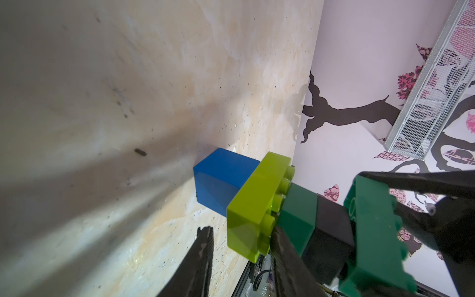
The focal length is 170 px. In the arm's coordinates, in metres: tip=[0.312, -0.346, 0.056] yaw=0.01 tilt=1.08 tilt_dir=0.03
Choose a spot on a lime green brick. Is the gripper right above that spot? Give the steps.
Lime green brick: pixel (258, 199)
Where the gripper would land: (239, 236)
Gap right in the picture ≈ 0.011 m
Gap up in the picture ≈ 0.019 m
Picture right, in the arm's axes = (cos(yaw), sin(yaw)) = (cos(0.01), sin(0.01)) = (1.000, 0.010)
Picture up, in the arm's axes = (-sin(yaw), cos(yaw)) = (-0.010, 1.000)
Move = gap right * picture right + gap up * picture up = 0.011 * (1.000, 0.010) + 0.019 * (-0.010, 1.000) = (0.011, 0.019) m
Goal = tip + move = (0.312, -0.346) + (0.011, 0.019) = (0.323, -0.327) m
Length of the move = sqrt(0.011^2 + 0.019^2) = 0.022 m
Lined up (within 0.02 m)? 0.022 >= 0.02, so no
